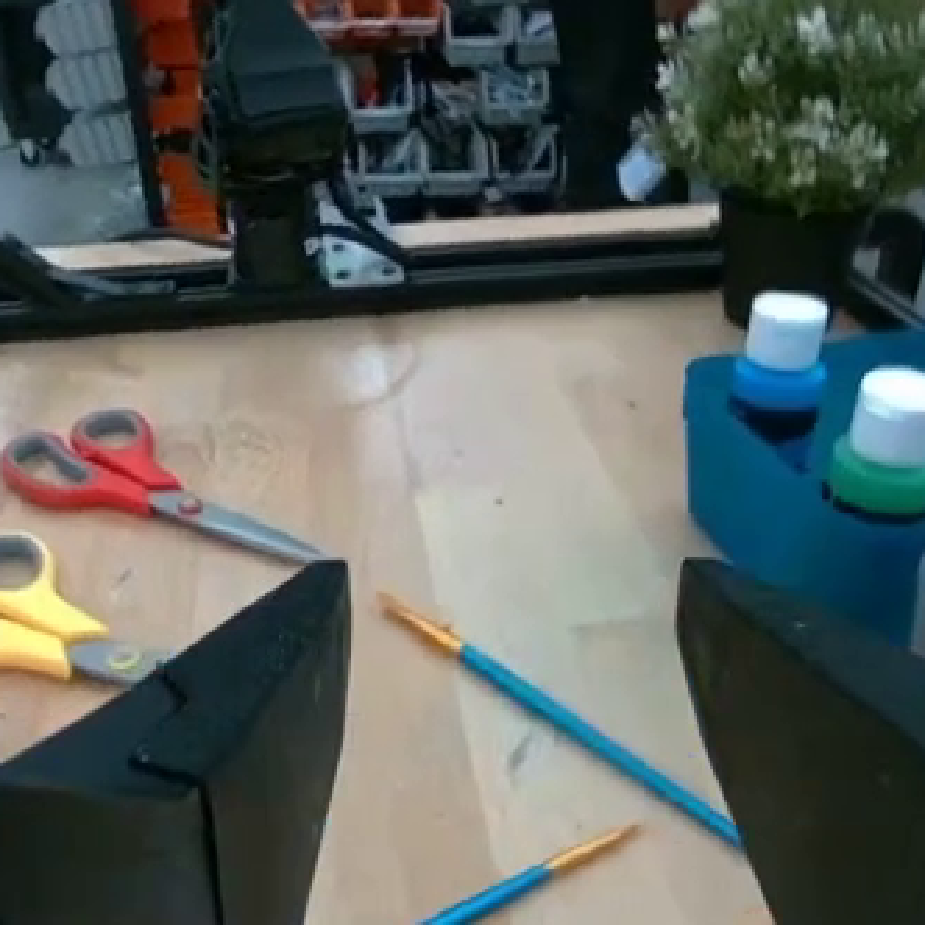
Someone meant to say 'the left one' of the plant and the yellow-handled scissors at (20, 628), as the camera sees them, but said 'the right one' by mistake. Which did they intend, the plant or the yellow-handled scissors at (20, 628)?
the yellow-handled scissors

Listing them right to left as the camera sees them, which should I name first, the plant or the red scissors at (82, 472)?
the plant

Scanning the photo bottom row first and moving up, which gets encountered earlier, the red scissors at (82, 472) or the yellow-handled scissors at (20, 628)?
the yellow-handled scissors

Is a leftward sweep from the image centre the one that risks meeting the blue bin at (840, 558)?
no

